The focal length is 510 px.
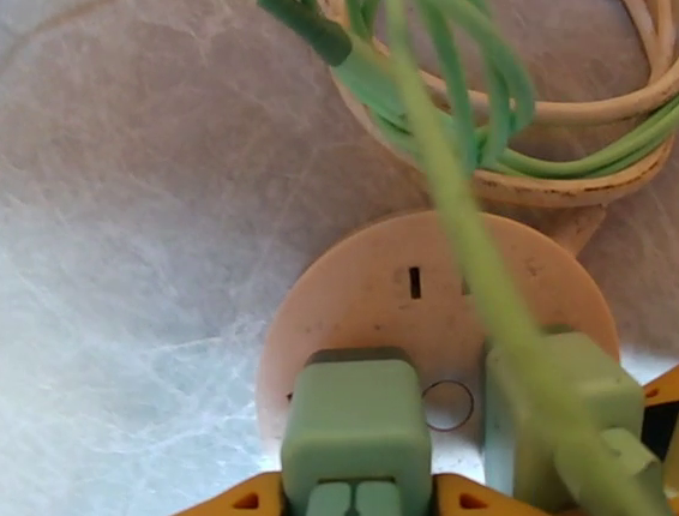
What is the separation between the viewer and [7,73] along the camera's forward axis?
164mm

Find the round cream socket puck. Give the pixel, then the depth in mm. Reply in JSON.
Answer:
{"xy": [434, 269], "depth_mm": 122}

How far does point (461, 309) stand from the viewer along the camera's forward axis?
122 millimetres

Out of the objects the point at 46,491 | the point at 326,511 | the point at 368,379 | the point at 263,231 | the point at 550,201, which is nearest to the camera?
the point at 326,511

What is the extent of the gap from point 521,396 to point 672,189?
0.10 meters

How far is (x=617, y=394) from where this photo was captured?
0.08m

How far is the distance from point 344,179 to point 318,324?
49 mm

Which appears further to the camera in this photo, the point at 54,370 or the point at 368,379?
the point at 54,370

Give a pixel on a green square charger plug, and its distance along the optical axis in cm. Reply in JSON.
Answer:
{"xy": [356, 417], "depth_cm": 8.4}

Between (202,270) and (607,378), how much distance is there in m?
0.12

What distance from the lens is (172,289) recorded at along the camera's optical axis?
16.3 centimetres

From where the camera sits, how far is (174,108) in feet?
0.52

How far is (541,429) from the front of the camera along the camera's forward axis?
80mm

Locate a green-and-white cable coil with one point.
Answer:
(590, 113)

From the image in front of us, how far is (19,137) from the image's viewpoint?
16.6cm

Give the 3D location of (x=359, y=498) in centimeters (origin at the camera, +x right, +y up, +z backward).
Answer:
(0.3, -3.9, -7.4)

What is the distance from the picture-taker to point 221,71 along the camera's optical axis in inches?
6.07

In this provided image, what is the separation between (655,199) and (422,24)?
96 mm

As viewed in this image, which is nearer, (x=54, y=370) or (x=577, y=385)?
(x=577, y=385)

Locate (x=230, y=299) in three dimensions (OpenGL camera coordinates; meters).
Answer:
(-0.035, -0.013, -0.160)
